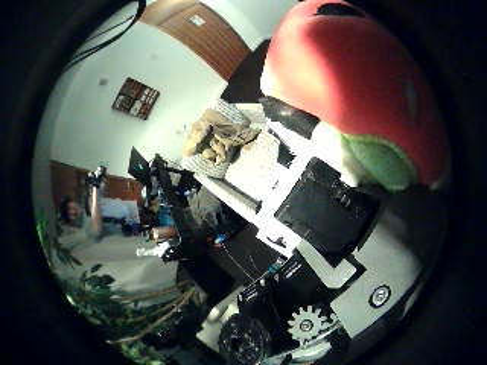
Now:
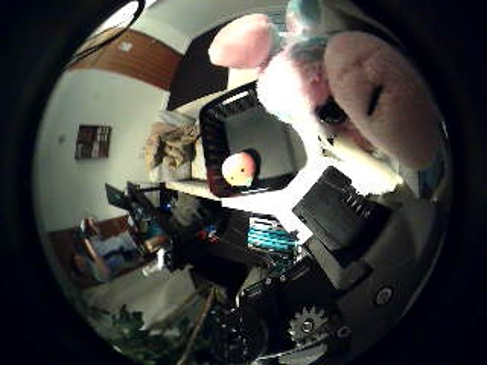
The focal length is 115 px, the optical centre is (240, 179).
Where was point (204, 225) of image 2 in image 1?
[216, 232]
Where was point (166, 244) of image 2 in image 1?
[173, 239]
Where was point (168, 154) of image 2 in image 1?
[211, 147]
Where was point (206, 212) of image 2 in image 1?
[223, 218]
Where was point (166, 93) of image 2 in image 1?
[224, 83]
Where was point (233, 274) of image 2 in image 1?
[219, 284]
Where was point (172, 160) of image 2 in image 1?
[213, 155]
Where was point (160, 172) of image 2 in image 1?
[195, 161]
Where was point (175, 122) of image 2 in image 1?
[231, 117]
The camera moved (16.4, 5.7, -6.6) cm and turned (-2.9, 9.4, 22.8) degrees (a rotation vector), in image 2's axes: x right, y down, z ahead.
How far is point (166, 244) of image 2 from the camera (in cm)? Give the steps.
Same point in image 1: (173, 239)
Lens distortion: too large to triangulate
Depth ≈ 62.2 cm
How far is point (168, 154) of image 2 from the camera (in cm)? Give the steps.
Same point in image 1: (211, 147)
Lens distortion: too large to triangulate
Depth ≈ 84.1 cm
